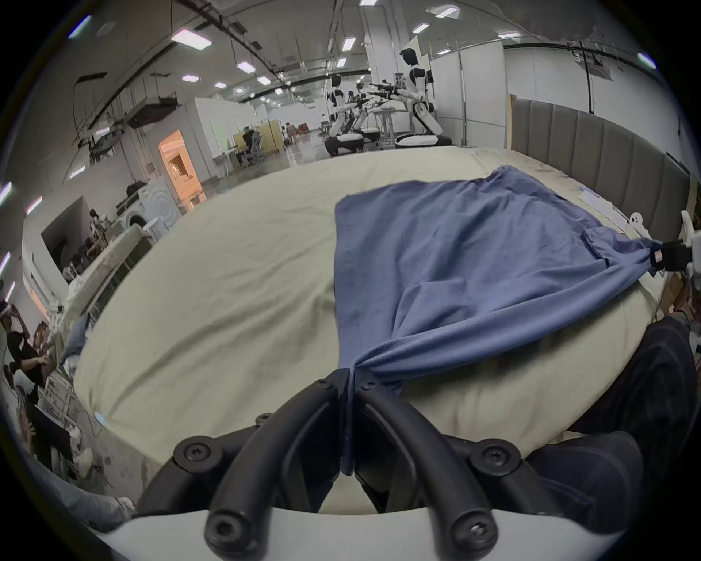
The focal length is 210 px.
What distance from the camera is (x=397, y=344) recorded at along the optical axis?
0.140 m

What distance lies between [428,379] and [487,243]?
21.8 centimetres

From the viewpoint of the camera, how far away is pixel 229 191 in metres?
0.917

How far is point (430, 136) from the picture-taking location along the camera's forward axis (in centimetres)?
206.7

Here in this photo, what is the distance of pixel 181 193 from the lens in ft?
17.296

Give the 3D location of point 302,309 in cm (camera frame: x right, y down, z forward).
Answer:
(-5.5, 3.2, 23.3)

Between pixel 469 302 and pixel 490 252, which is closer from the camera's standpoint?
pixel 469 302

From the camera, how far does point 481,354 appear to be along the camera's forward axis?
128 mm

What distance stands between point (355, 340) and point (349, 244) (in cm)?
15.8

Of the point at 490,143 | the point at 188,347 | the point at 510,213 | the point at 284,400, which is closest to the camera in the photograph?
the point at 284,400

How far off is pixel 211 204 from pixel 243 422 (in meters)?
1.017

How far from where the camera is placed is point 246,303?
257 mm

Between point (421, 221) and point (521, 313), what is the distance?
226 mm

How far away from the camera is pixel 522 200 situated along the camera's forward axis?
324mm

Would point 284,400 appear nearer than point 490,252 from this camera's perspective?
Yes

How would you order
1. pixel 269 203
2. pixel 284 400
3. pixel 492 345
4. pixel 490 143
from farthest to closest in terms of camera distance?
pixel 490 143 > pixel 269 203 > pixel 284 400 > pixel 492 345

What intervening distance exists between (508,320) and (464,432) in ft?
0.319

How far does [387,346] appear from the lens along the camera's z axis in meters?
0.141

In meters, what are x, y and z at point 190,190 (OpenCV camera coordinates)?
(-5.737, -3.266, 5.508)

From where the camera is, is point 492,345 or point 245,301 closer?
point 492,345

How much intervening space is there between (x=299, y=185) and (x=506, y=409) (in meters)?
0.739

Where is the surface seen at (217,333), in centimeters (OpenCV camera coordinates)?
(-17.1, 6.6, 22.4)

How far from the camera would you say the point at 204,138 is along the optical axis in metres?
4.477
